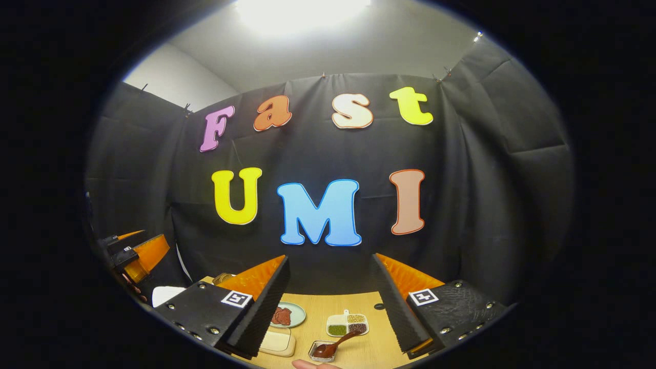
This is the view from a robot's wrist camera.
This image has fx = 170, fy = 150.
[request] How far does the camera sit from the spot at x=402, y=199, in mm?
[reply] 608 millimetres
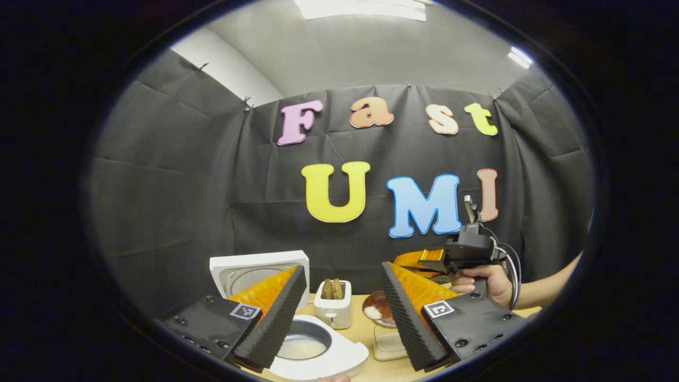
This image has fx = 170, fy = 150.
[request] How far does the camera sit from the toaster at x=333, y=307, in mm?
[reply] 457 millimetres
